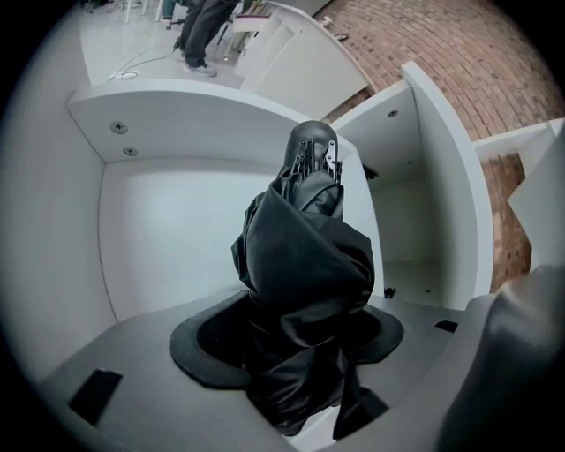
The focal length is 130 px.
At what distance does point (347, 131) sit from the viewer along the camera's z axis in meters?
0.703

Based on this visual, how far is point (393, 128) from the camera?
1.678 ft

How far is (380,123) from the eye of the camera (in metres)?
0.540
